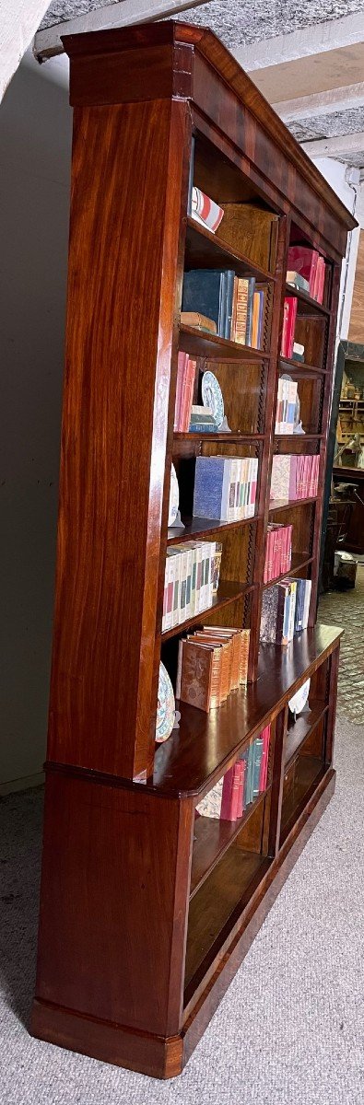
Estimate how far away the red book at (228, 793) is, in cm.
290.0
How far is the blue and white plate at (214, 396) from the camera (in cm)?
299.4
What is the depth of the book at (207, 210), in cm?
258.4
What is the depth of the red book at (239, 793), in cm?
292.8
